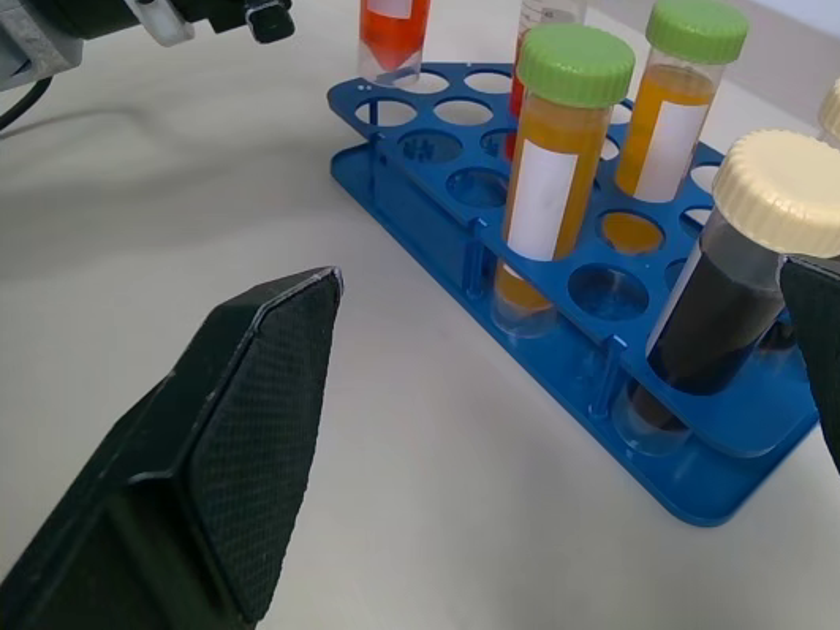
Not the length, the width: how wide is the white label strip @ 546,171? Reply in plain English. Somewhere near 17 mm.
